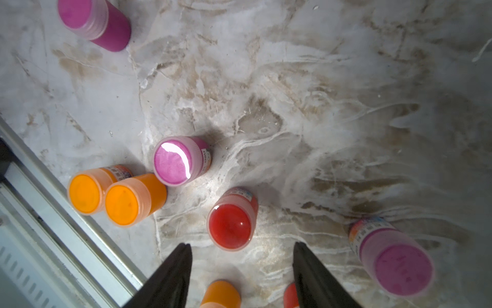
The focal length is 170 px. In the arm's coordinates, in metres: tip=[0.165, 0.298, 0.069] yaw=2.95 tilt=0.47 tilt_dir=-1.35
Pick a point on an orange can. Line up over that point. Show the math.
Orange can: at (221, 296)
Where the gripper would land: (249, 235)
Gap right in the picture: about -0.026 m
Gap up in the picture: about -0.060 m
Picture right, in the arm's axes = (cos(yaw), sin(yaw)) = (cos(2.95), sin(2.95)) = (-0.982, 0.190)
Picture up, in the arm's axes = (-sin(yaw), cos(yaw)) = (-0.190, -0.982)
Move = gap right * picture right + gap up * picture up = -0.026 * (-0.982, 0.190) + (-0.060) * (-0.190, -0.982) = (0.037, 0.054) m
Goal = tip + move = (0.165, 0.298) + (0.037, 0.054) = (0.202, 0.352) m
Length of the move = sqrt(0.037^2 + 0.054^2) = 0.065 m
Lined up before the move (within 0.02 m)? 0.065 >= 0.02, so no
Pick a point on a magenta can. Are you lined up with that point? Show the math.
Magenta can: at (182, 156)
Where the gripper would land: (249, 235)
Gap right in the picture: about -0.047 m
Gap up in the picture: about 0.047 m
Picture right, in the arm's axes = (cos(yaw), sin(yaw)) = (cos(2.95), sin(2.95)) = (-0.982, 0.190)
Picture up, in the arm's axes = (-sin(yaw), cos(yaw)) = (-0.190, -0.982)
Move = gap right * picture right + gap up * picture up = -0.047 * (-0.982, 0.190) + 0.047 * (-0.190, -0.982) = (0.037, -0.055) m
Goal = tip + move = (0.165, 0.298) + (0.037, -0.055) = (0.202, 0.243) m
Length of the move = sqrt(0.037^2 + (-0.055)^2) = 0.066 m
Lined up (within 0.02 m)? 0.066 >= 0.02, so no
